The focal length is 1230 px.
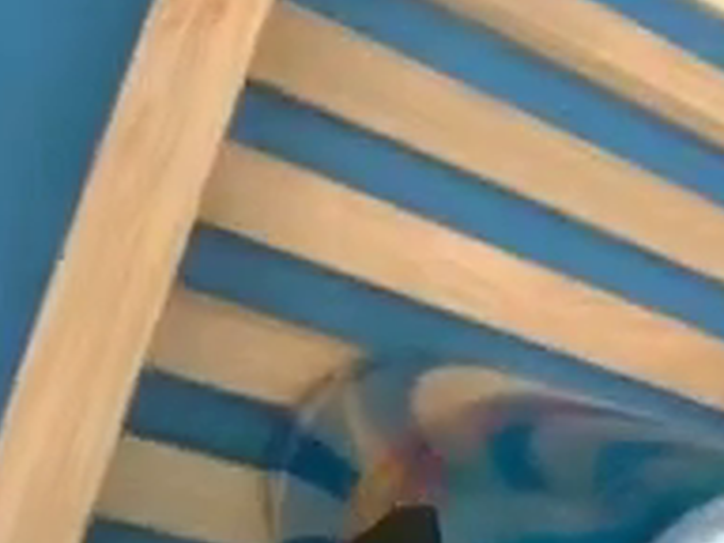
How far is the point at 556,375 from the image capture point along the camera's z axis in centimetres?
24.6

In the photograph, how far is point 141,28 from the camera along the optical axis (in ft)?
0.743

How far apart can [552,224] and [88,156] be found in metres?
0.084

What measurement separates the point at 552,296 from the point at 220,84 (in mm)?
75

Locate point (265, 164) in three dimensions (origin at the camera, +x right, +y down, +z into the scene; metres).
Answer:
(-0.015, -0.018, 0.230)

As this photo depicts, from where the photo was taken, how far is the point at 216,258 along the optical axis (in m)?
0.231

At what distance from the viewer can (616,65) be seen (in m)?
0.247

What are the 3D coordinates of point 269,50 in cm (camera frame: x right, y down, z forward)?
(-1.4, -3.8, 22.9)

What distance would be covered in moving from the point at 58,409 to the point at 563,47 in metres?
0.114

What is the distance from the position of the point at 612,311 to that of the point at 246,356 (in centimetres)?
7.3

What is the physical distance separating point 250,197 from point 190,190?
0.021 meters

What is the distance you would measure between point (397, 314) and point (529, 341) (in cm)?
2.7

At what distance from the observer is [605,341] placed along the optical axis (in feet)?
0.812

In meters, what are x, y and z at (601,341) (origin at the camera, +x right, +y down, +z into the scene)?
(0.049, 0.014, 0.248)

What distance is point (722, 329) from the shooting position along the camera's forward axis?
0.255 meters

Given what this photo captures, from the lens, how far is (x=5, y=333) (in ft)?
0.727

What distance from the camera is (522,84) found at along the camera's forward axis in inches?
9.57

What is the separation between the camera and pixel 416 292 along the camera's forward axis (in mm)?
238
